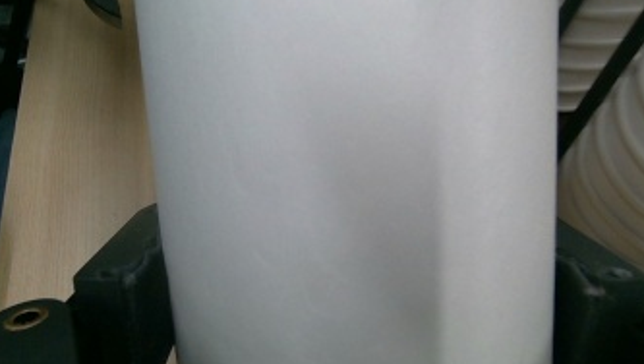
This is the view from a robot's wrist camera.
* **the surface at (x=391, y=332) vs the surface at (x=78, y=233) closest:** The surface at (x=391, y=332).
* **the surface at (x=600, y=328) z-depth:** 68 millimeters.
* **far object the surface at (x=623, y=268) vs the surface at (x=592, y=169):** The surface at (x=592, y=169).
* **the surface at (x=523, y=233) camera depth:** 62 millimeters.
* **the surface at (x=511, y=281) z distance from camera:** 62 millimeters.
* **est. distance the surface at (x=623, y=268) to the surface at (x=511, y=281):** 24 millimeters.
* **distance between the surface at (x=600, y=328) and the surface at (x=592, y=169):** 114 millimeters.
